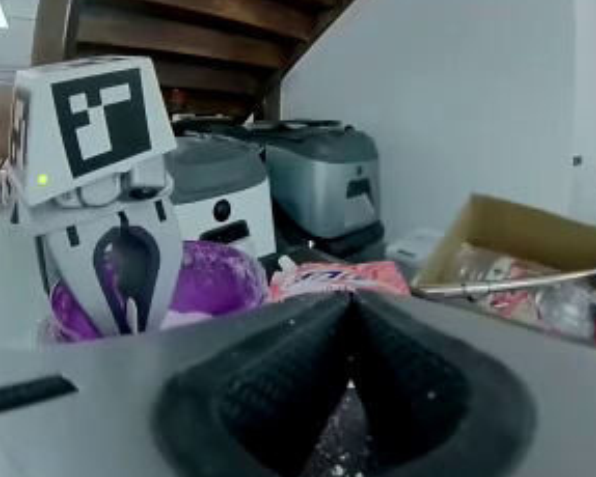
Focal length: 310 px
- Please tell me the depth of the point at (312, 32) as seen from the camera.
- Roughly 151.6 centimetres.
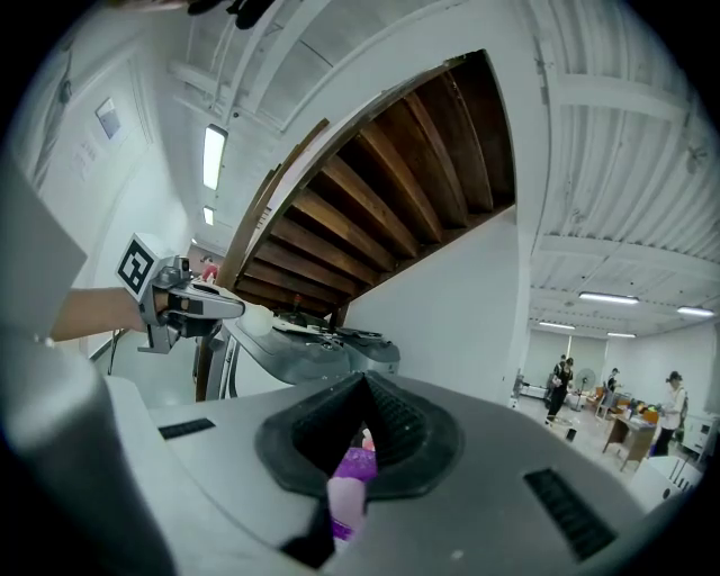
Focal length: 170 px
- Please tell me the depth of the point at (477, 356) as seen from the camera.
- Roughly 113.0 centimetres.
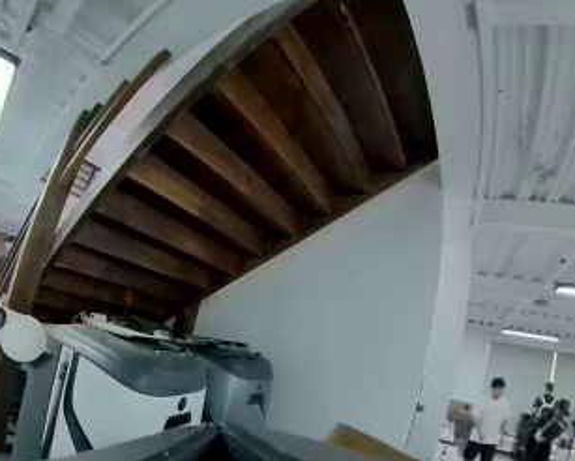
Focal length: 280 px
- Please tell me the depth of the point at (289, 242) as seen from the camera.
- Roughly 205.0 centimetres.
